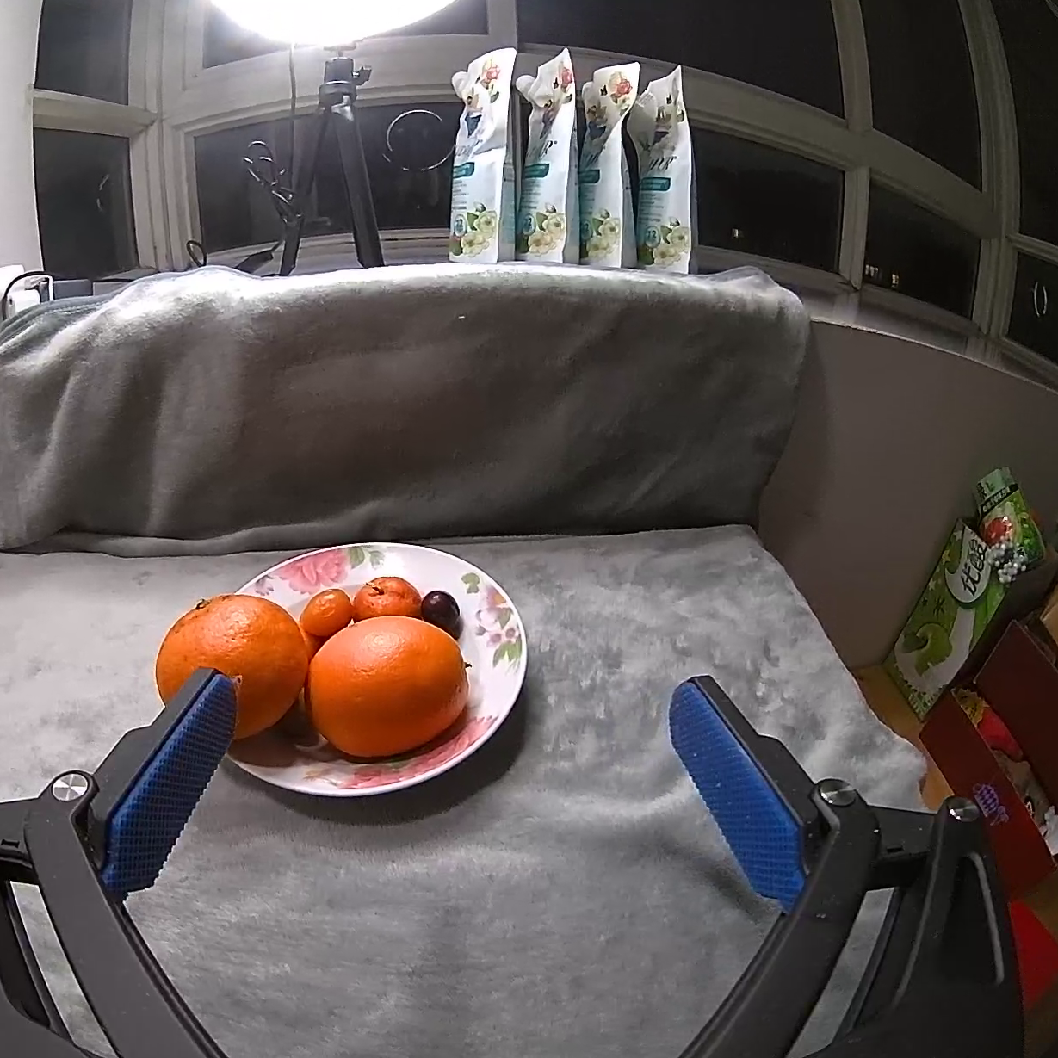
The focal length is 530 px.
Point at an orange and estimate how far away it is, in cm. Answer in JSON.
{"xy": [386, 683], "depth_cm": 21.6}
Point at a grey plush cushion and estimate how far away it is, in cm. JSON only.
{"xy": [543, 917], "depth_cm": 17.0}
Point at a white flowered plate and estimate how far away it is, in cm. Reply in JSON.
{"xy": [281, 757], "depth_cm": 22.6}
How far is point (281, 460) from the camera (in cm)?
36.9
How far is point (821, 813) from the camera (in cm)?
6.0
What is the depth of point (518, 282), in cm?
31.8
